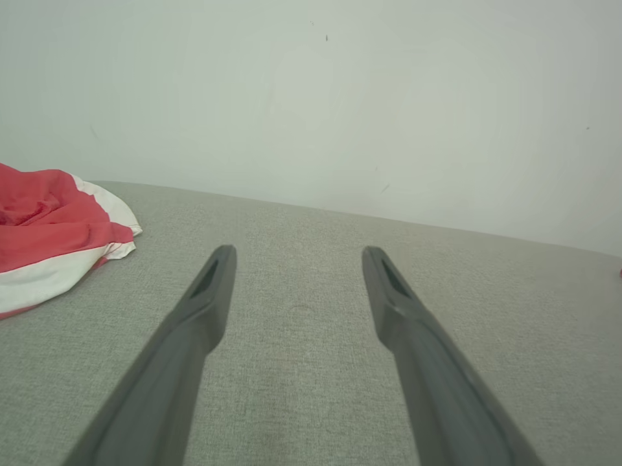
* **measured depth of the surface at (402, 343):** 81 millimetres
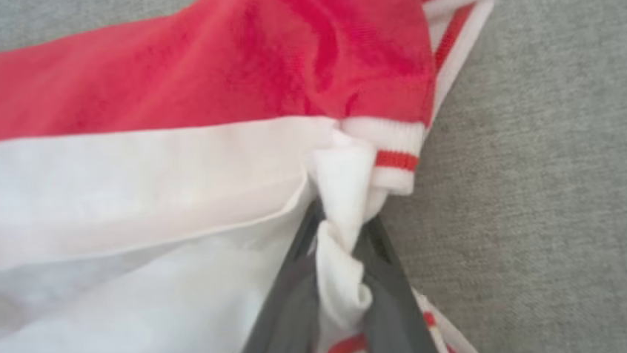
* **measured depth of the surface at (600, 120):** 84 millimetres
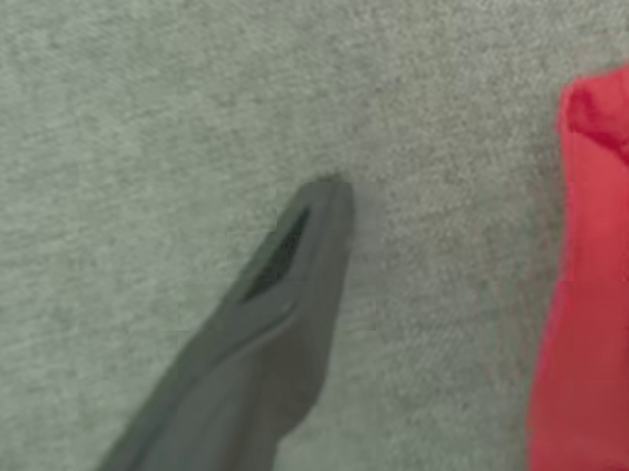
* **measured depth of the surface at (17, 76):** 121 millimetres
